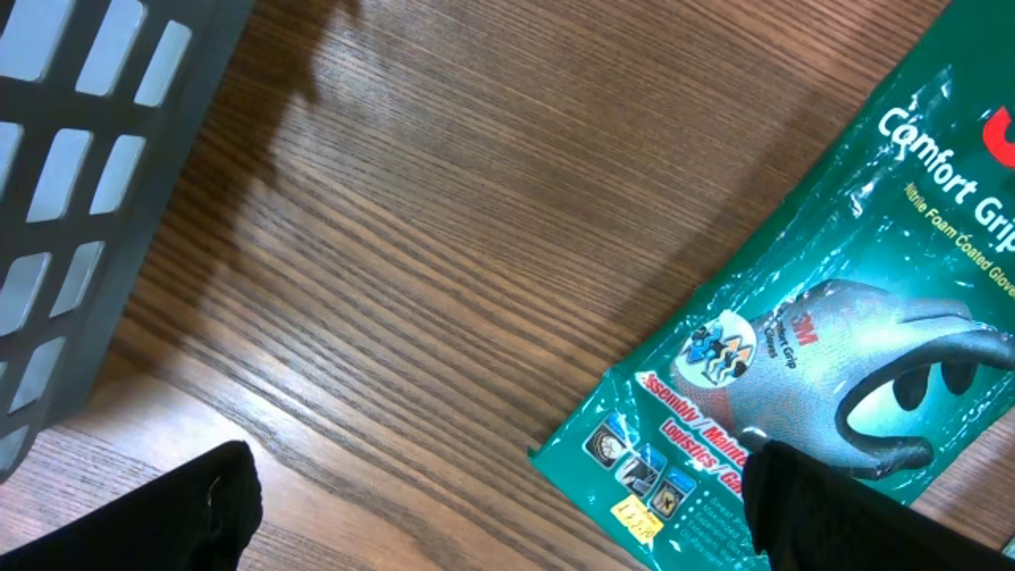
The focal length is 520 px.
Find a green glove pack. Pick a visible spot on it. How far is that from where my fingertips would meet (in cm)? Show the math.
Where the fingertips would meet: pixel (505, 469), depth ≈ 9.5 cm
Green glove pack: pixel (833, 351), depth ≈ 19.7 cm
Forward = object depth - fingertip depth = 19.7 - 9.5 = 10.2 cm
Right of the fingertips ≈ 12.5 cm
Down from the fingertips ≈ -0.9 cm
Straight-line distance = sqrt(forward^2 + right^2 + down^2) = sqrt(10.2^2 + 12.5^2 + (-0.9)^2) = 16.2 cm
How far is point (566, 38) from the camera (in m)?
0.20
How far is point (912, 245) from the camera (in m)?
0.19
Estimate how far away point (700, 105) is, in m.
0.20
